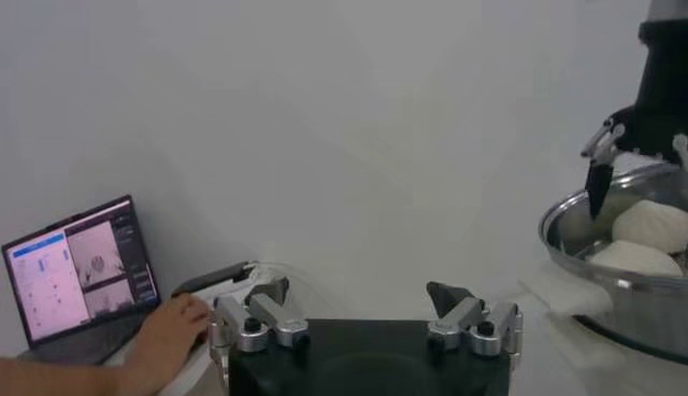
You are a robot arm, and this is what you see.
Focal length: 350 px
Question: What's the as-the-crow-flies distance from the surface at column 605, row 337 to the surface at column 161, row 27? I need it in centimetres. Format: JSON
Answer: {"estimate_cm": 82.7}

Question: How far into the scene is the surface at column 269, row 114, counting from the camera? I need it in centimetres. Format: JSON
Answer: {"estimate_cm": 67.7}

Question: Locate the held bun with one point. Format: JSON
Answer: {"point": null}

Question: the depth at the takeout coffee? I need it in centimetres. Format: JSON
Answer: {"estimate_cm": null}

